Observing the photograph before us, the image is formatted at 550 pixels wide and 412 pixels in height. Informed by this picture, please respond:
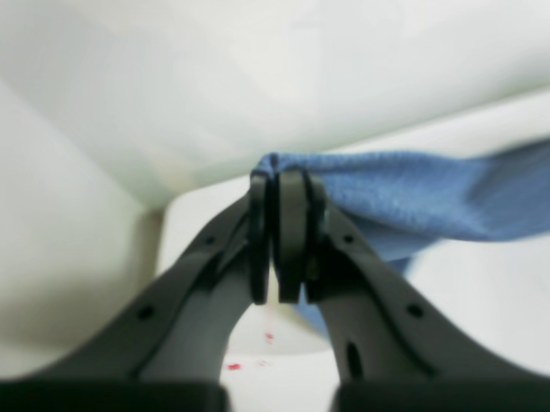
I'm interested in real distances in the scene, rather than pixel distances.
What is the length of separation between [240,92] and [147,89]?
6.03 inches

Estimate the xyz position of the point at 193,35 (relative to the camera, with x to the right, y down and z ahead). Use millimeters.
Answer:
(-119, -248, 458)

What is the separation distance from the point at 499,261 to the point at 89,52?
0.65 meters

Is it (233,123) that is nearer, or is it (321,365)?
(321,365)

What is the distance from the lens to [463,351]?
0.172 feet

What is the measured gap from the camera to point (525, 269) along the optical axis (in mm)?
376

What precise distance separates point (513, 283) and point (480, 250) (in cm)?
5.4

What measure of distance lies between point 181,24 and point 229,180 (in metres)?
0.31

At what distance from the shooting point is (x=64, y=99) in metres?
0.52

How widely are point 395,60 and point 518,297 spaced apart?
38.6cm

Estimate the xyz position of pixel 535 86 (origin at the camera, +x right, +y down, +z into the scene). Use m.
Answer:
(0.466, -0.215, 0.540)

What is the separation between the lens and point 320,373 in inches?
16.01

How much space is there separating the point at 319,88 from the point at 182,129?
0.859ft

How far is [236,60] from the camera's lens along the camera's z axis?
1.608 ft

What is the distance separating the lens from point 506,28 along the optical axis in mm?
461

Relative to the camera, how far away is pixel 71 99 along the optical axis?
52.4cm

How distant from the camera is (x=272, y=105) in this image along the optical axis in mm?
557

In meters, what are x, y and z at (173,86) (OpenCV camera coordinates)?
(-0.166, -0.198, 0.519)

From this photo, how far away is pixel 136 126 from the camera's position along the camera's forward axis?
577 millimetres
